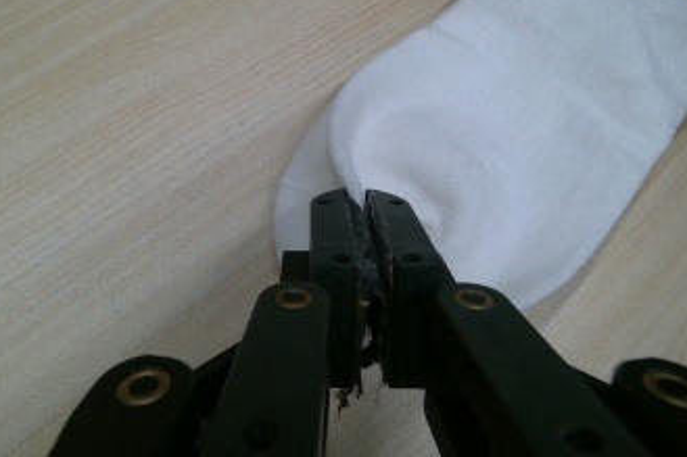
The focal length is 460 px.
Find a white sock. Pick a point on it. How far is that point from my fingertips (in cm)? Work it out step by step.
Where the fingertips would meet: pixel (356, 236), depth ≈ 11.4 cm
White sock: pixel (506, 119), depth ≈ 13.1 cm
Forward = object depth - fingertip depth = 13.1 - 11.4 = 1.7 cm
Right of the fingertips ≈ 4.5 cm
Down from the fingertips ≈ -3.3 cm
Straight-line distance = sqrt(forward^2 + right^2 + down^2) = sqrt(1.7^2 + 4.5^2 + (-3.3)^2) = 5.8 cm
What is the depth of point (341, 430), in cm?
10.8
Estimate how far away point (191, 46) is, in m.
0.141
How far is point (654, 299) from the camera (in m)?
0.134
